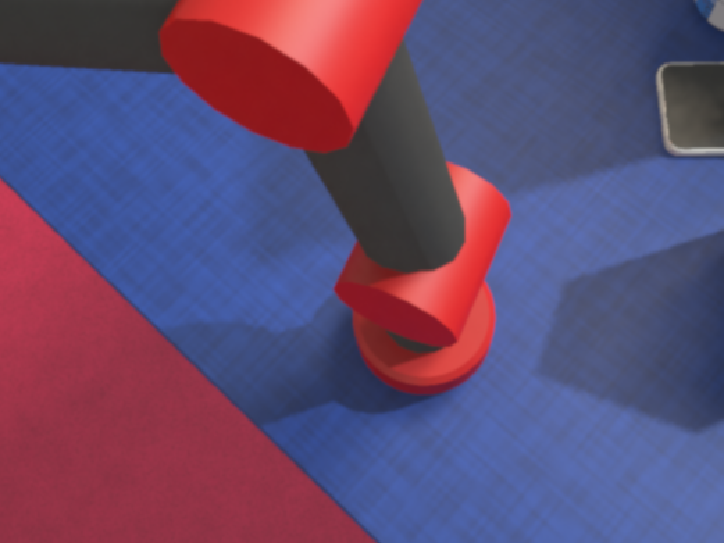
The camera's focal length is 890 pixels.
Input: What's the range from the camera to the point at [445, 378]? Report lengths in inches.
Output: 21.2
Input: is the point at [450, 281] more distant from the lens than the point at [274, 250]
(yes/no)
Output: no
Input: Need the closer of the point at [267, 14] and the point at [435, 0] to the camera.
Output: point at [267, 14]
Input: Find the distance between the point at [623, 370] and the camera. Report lengths in inches.
Output: 22.3
